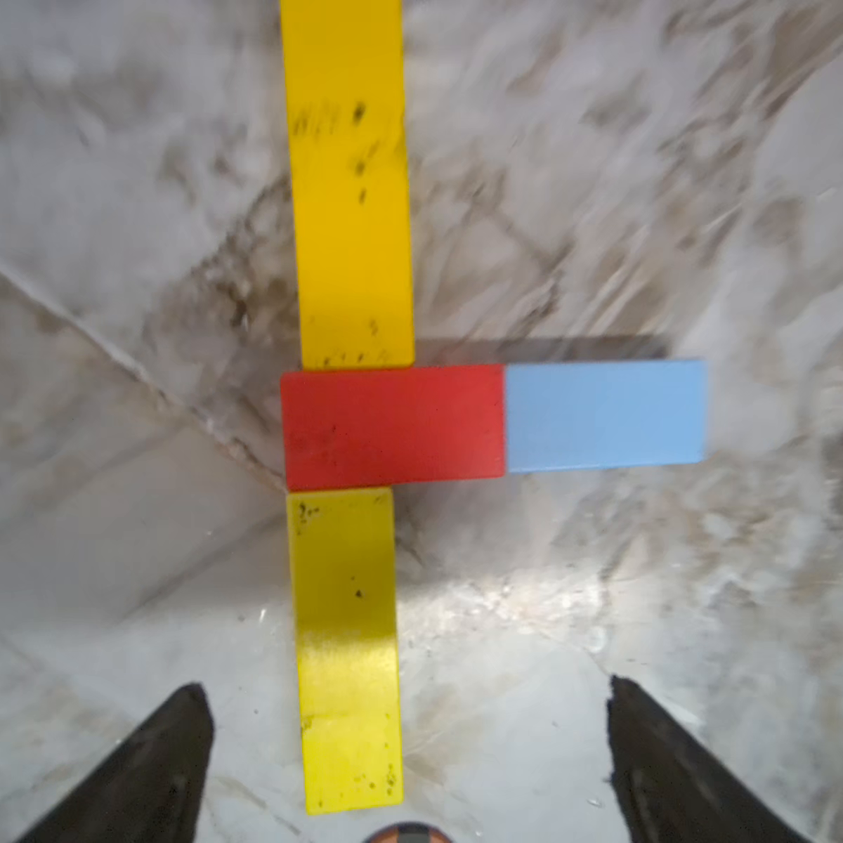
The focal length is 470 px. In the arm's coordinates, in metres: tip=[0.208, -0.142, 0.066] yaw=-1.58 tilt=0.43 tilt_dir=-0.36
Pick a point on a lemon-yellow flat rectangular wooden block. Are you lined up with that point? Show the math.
Lemon-yellow flat rectangular wooden block: at (347, 651)
Going straight down, the gripper lands at: (385, 614)
Offset right in the image ≈ -0.011 m
Offset up in the image ≈ -0.010 m
Image right, in the arm's axes = (cos(yaw), sin(yaw)) = (cos(-1.58), sin(-1.58)) = (-0.009, -1.000)
Image up, in the arm's axes = (-sin(yaw), cos(yaw)) = (1.000, -0.009)
Move = offset right × image right + offset up × image up = -0.011 × (-0.009, -1.000) + (-0.010) × (1.000, -0.009) = (-0.010, 0.011) m
Target = tip + move = (0.208, -0.142) + (-0.010, 0.011) = (0.198, -0.131) m
Distance to move = √((-0.010)² + 0.011²) = 0.015 m
Lined up (within 0.02 m)? 0.015 < 0.02, so yes
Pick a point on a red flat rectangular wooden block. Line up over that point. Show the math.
Red flat rectangular wooden block: at (393, 426)
Going straight down, the gripper lands at: (385, 614)
Offset right in the image ≈ 0.003 m
Offset up in the image ≈ 0.051 m
Image right, in the arm's axes = (cos(yaw), sin(yaw)) = (cos(-1.58), sin(-1.58)) = (-0.009, -1.000)
Image up, in the arm's axes = (-sin(yaw), cos(yaw)) = (1.000, -0.009)
Move = offset right × image right + offset up × image up = 0.003 × (-0.009, -1.000) + 0.051 × (1.000, -0.009) = (0.051, -0.003) m
Target = tip + move = (0.208, -0.142) + (0.051, -0.003) = (0.259, -0.145) m
Distance to move = √(0.051² + (-0.003)²) = 0.051 m
Lined up to begin with (within 0.02 m)? 0.051 ≥ 0.02, so no
